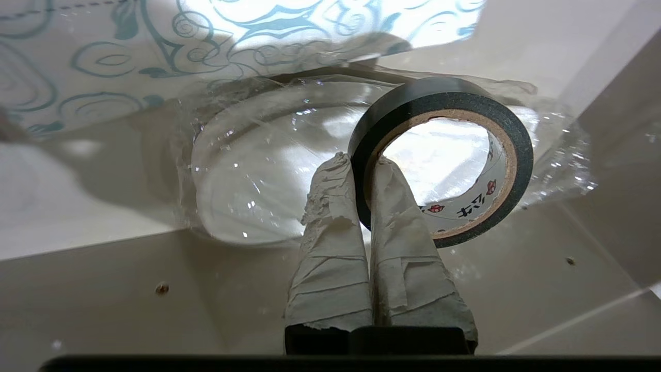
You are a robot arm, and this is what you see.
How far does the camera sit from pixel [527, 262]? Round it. 29 cm.
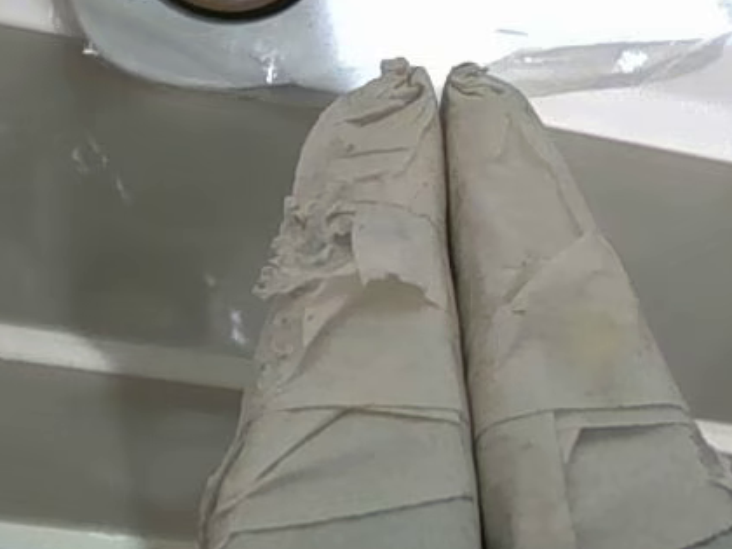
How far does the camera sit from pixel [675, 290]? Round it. 44 cm.
